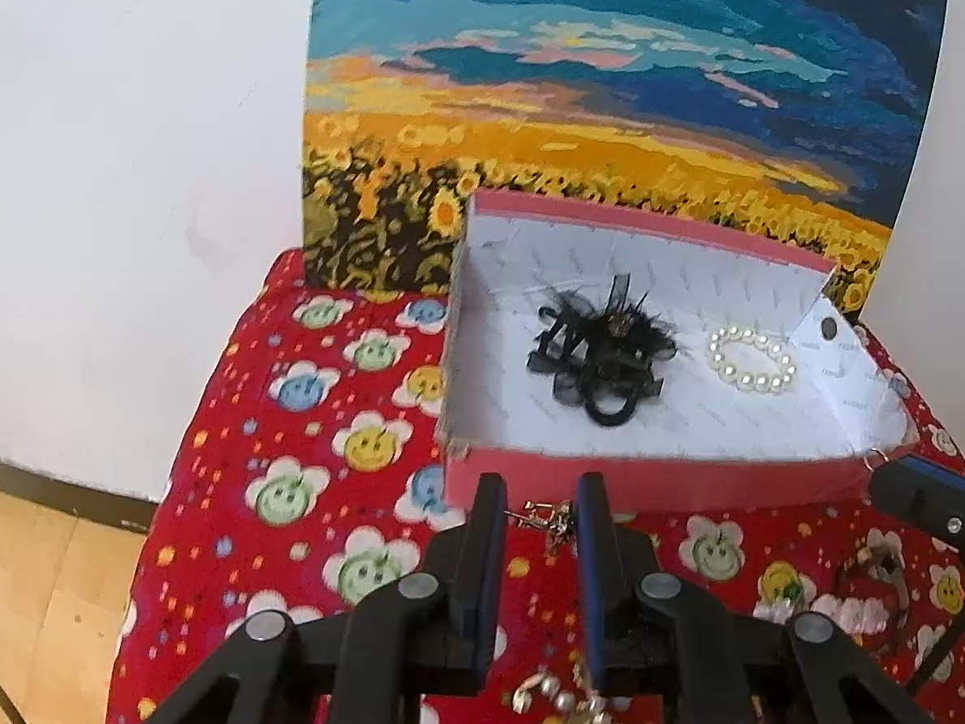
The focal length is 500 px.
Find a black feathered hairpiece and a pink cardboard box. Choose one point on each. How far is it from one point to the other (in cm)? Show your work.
Black feathered hairpiece: at (596, 354), depth ≈ 26.4 cm
Pink cardboard box: at (718, 442), depth ≈ 28.0 cm
Offset in the image plane ≈ 9.1 cm
Depth offset = 28.0 - 26.4 = 1.6 cm
Straight-line distance = √(offset in the image plane² + depth offset²) = √(9.1² + 1.6²) = 9.2 cm
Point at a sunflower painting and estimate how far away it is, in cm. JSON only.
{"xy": [700, 36], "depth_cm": 26.6}
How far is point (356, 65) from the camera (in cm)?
25.5
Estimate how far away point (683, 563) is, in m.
0.216
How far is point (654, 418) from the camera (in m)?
0.285
